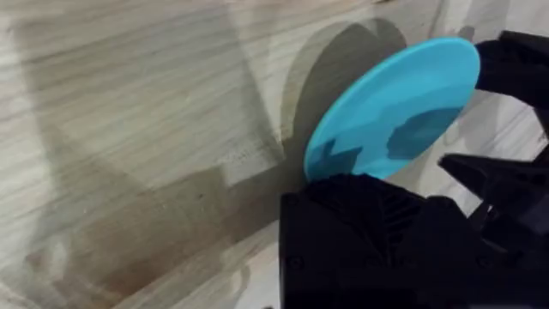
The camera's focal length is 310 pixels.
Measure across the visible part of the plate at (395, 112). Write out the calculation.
Actual size ≈ 11.3 cm
Edges: (308, 180), (476, 48)
Apparent size = √((476 - 308)² + (180 - 48)²) = 214 px
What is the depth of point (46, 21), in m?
0.088
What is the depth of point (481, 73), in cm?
22.9
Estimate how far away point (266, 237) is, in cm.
19.1
